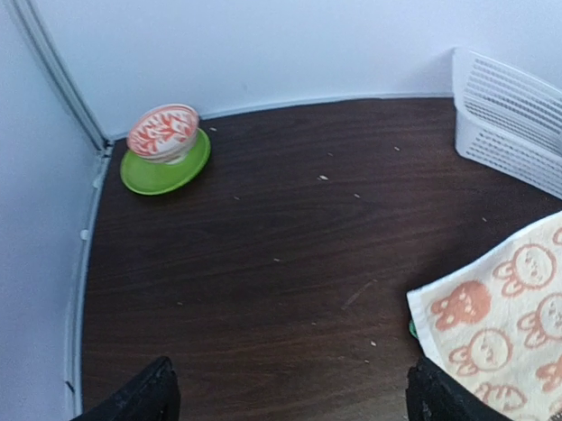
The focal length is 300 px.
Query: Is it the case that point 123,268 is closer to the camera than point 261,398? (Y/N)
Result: N
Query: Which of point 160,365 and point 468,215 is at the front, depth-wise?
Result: Point 160,365
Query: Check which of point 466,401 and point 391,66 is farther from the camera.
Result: Point 391,66
